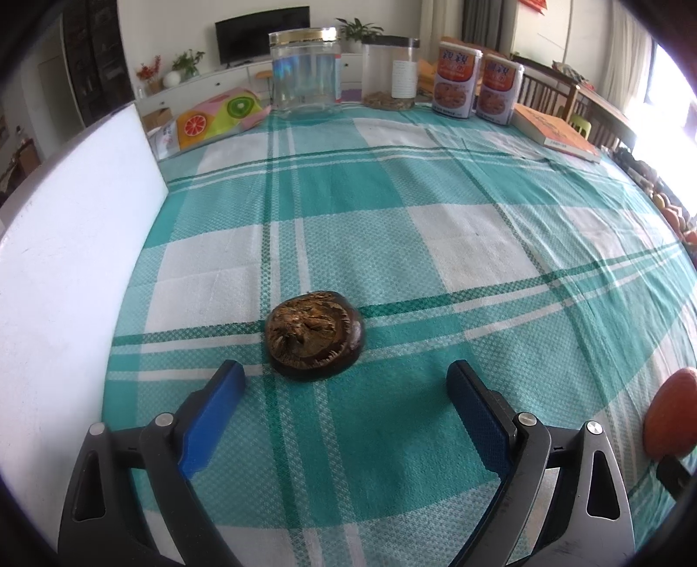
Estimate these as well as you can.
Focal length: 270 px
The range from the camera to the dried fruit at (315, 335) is 10.0cm.
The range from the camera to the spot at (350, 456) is 9.3cm.
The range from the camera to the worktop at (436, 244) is 15.9cm.
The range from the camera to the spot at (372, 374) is 11.4cm.
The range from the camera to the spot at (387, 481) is 8.6cm.
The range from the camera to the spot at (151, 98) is 155.5cm.
